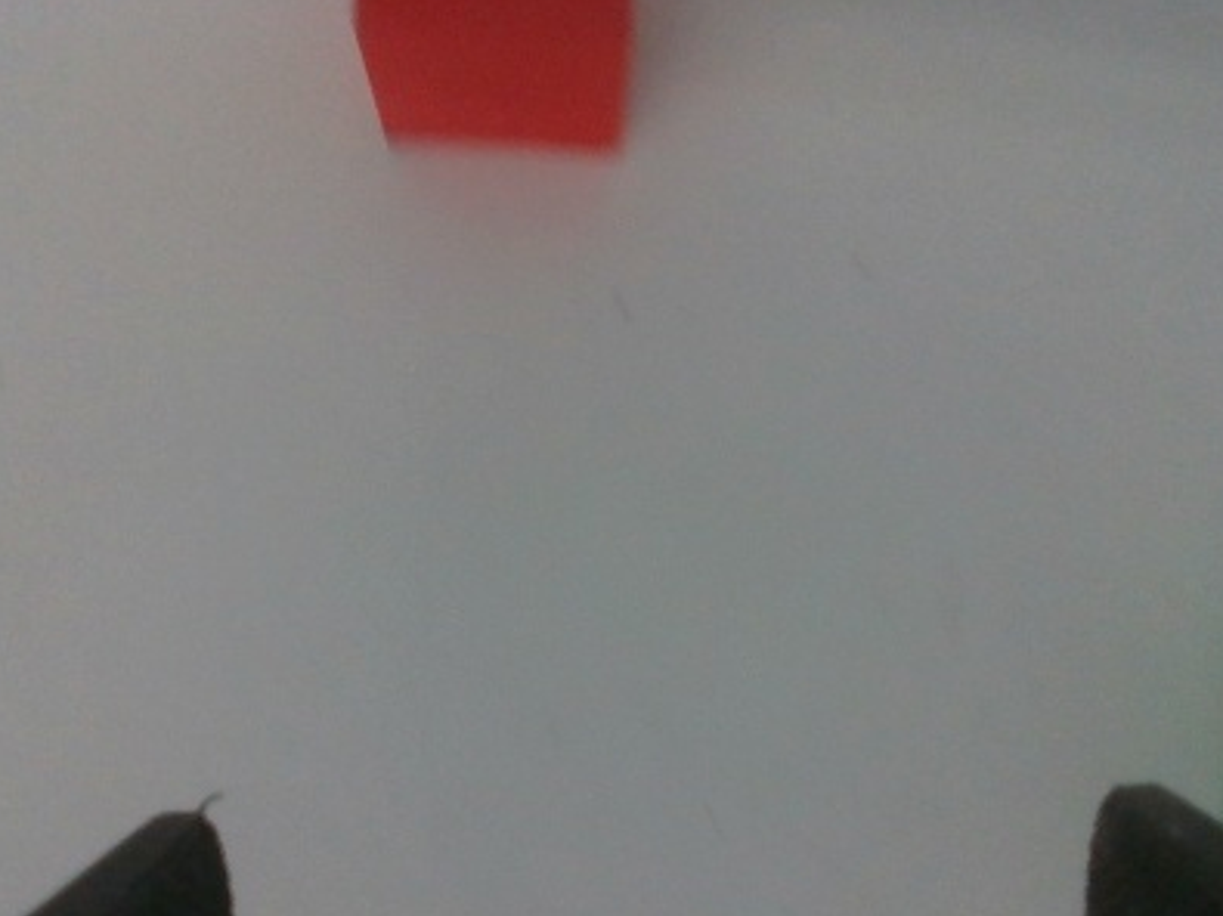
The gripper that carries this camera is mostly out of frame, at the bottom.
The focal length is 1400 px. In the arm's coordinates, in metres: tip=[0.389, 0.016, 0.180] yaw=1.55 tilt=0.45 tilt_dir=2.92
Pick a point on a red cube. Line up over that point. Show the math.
Red cube: pixel (493, 60)
Spot straight below the gripper: (557, 760)
Gap right in the picture ≈ -0.010 m
Gap up in the picture ≈ 0.137 m
Picture right, in the arm's axes = (cos(yaw), sin(yaw)) = (cos(1.55), sin(1.55)) = (0.021, 1.000)
Picture up, in the arm's axes = (-sin(yaw), cos(yaw)) = (-1.000, 0.021)
Move = gap right · picture right + gap up · picture up = -0.010 · (0.021, 1.000) + 0.137 · (-1.000, 0.021) = (-0.137, -0.007) m
Goal = tip + move = (0.389, 0.016) + (-0.137, -0.007) = (0.252, 0.009) m
Distance to move = √((-0.137)² + (-0.007)²) = 0.137 m
Lined up already (within 0.02 m)? 0.137 ≥ 0.02, so no
